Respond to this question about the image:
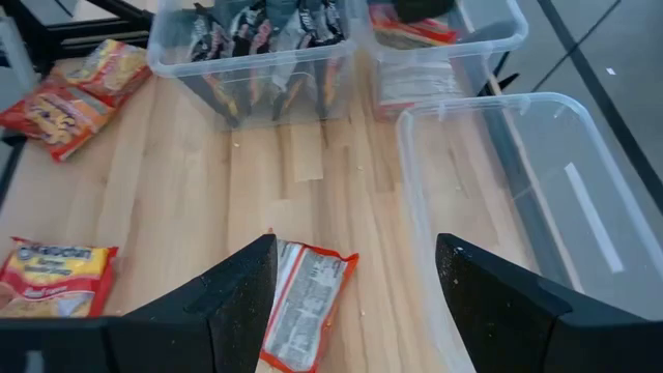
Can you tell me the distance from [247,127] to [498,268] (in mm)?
490

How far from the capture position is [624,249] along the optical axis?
290mm

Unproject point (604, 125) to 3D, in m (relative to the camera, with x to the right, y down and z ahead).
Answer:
(1.215, -0.272, 1.469)

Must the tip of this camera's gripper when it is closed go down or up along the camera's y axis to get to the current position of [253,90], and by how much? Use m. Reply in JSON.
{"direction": "up", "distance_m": 0.144}

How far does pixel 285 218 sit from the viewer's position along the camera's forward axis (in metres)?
0.46

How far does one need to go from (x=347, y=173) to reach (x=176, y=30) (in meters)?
0.29

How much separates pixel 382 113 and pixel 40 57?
2.012ft

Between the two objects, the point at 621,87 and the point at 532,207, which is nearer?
the point at 532,207

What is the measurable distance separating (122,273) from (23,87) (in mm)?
396

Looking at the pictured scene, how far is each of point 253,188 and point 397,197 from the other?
203 millimetres

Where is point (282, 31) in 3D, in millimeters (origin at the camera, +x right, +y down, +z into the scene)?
(-67, -226, 486)

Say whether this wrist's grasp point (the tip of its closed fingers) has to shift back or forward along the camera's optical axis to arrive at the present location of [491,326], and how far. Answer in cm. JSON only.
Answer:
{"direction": "back", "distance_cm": 3.2}

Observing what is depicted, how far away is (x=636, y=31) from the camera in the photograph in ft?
5.59

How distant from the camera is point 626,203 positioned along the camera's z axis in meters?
0.29

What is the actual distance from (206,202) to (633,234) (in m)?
0.47

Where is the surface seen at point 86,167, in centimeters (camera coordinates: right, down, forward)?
(-37.1, -3.1, 51.3)

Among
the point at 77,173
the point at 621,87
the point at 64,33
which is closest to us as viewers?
the point at 77,173

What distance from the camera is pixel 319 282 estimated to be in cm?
38.2

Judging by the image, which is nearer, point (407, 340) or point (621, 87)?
point (407, 340)

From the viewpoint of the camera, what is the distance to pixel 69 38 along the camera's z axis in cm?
63.2

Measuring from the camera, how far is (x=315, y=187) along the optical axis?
0.48 meters

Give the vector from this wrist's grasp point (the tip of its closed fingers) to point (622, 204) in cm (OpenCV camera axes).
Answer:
(24.6, -0.4, 18.2)

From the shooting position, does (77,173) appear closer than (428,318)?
No

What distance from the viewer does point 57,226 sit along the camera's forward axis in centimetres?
47.0

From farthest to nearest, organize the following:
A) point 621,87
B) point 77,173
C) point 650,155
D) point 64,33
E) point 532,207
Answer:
point 621,87 → point 650,155 → point 64,33 → point 77,173 → point 532,207

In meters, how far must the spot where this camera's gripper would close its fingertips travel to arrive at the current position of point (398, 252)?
0.34

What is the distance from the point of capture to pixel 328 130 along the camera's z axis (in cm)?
52.2
